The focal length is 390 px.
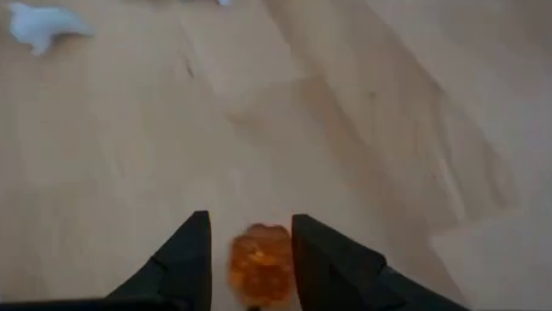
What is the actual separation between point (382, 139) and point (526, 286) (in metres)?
0.065

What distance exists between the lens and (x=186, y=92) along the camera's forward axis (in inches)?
6.23

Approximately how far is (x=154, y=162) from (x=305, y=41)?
0.297 ft

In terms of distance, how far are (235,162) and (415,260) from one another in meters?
0.068

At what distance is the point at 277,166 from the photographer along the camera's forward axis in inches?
5.62

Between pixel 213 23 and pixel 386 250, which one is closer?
pixel 386 250

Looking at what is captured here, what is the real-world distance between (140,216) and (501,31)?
7.36 inches

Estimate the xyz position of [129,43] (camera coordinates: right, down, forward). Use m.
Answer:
(-0.066, -0.050, 0.171)

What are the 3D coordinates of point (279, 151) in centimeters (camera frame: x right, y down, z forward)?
(0.1, -0.1, 14.7)

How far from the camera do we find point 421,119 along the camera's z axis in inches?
6.40

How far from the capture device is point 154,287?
0.205 ft

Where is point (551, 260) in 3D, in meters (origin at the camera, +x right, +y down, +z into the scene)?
(0.088, 0.034, 0.133)

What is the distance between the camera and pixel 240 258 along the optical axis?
0.381 ft

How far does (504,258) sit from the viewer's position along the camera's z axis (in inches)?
5.19

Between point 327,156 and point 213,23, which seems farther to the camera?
point 213,23

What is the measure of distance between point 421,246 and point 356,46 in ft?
0.315

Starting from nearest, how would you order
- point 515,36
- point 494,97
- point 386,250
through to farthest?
1. point 386,250
2. point 494,97
3. point 515,36

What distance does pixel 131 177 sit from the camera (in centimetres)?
13.3

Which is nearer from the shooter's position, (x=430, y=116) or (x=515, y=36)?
(x=430, y=116)

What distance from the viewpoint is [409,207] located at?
139 millimetres

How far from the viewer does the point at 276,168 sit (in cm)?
14.2

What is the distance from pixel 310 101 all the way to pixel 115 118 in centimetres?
7.8

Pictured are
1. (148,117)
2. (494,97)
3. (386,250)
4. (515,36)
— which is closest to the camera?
(386,250)
